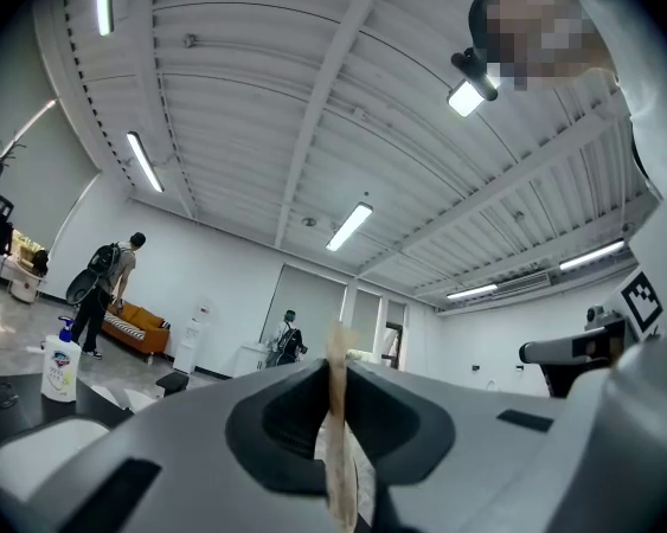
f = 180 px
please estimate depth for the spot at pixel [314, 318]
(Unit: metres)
3.669 metres.
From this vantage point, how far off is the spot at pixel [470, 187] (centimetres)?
165.0 centimetres.
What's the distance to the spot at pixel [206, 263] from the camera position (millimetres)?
3055 millimetres.
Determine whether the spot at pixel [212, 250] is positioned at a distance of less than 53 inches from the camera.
Nope.
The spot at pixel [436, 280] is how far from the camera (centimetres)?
377.8 centimetres.
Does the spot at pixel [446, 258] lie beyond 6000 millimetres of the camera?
Nope.
